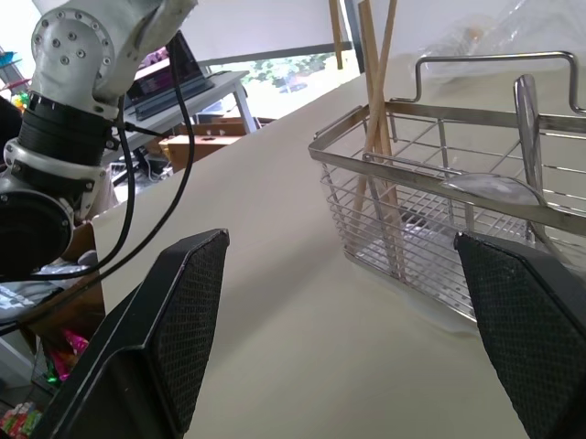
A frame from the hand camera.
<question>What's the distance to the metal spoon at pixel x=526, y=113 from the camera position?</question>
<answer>That's 20.4 cm.</answer>
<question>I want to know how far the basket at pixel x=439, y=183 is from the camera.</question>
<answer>Estimated at 19.5 cm.</answer>
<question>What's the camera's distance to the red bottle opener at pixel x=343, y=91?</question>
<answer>I'd need a view that shows the red bottle opener, and this one doesn't.</answer>
